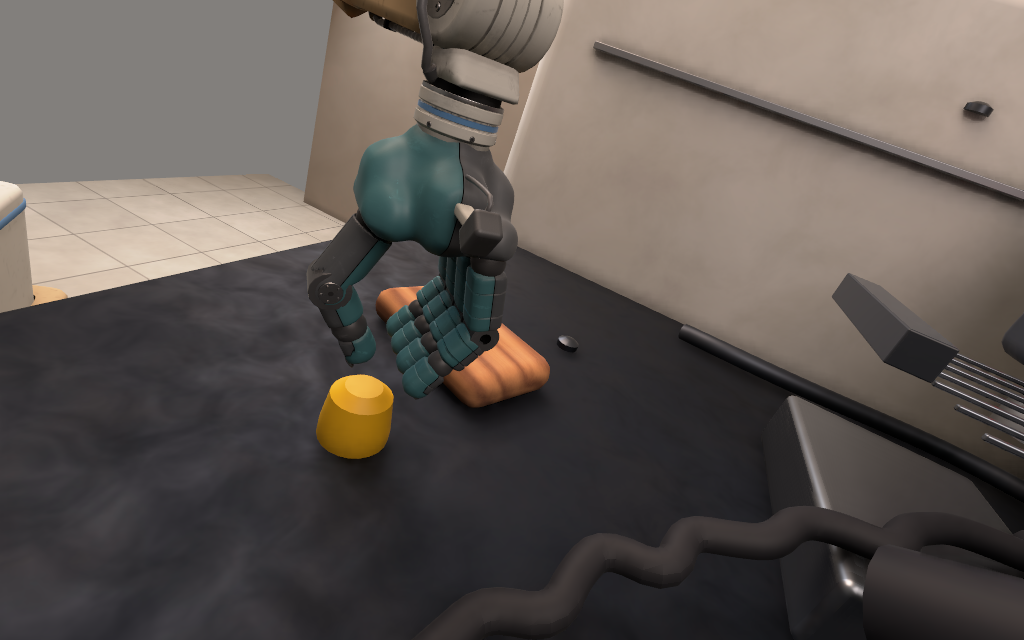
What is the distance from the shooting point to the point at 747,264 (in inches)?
40.89

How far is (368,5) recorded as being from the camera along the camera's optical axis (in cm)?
38.5

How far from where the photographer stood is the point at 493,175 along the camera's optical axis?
0.36m

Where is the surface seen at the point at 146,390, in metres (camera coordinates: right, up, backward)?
(-0.339, -0.065, -0.452)

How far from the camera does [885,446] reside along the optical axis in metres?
0.68

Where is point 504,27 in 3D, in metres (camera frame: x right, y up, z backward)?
(-0.005, 0.178, -0.296)

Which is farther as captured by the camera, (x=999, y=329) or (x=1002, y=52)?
(x=999, y=329)

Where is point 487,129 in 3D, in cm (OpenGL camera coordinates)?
(-1.7, 13.0, -33.3)

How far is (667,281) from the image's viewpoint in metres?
1.11

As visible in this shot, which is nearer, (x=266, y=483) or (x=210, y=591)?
(x=210, y=591)

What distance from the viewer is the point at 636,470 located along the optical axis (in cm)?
59.3

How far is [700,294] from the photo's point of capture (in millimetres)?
1093

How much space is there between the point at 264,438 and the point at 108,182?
2706 mm

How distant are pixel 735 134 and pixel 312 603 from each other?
103.5 cm

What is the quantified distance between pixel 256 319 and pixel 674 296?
859 mm

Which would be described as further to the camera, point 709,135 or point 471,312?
point 709,135

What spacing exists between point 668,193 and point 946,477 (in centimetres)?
67.5

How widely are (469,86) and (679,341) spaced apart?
0.83 m

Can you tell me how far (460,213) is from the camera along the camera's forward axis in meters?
0.30

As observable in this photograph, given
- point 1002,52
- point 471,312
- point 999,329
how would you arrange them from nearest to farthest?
point 471,312, point 1002,52, point 999,329

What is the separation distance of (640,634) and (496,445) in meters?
0.22

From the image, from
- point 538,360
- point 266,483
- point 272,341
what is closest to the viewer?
point 266,483

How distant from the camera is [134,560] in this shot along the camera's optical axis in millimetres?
327
